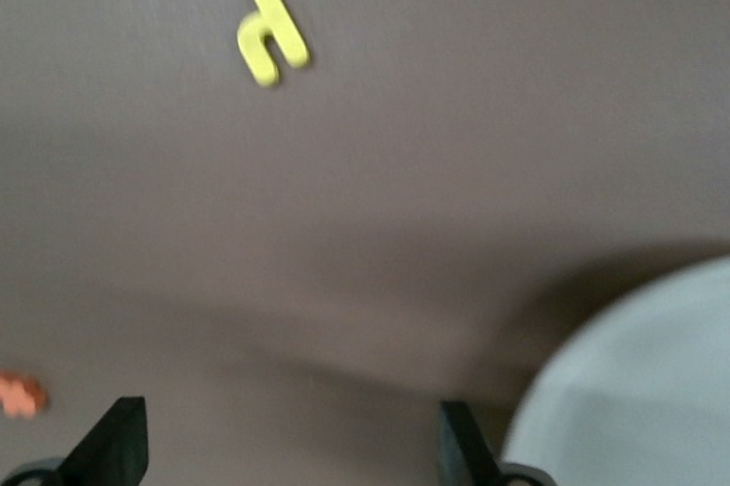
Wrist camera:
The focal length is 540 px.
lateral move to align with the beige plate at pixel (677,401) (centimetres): 14.7 right
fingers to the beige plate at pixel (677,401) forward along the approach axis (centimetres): 4.4
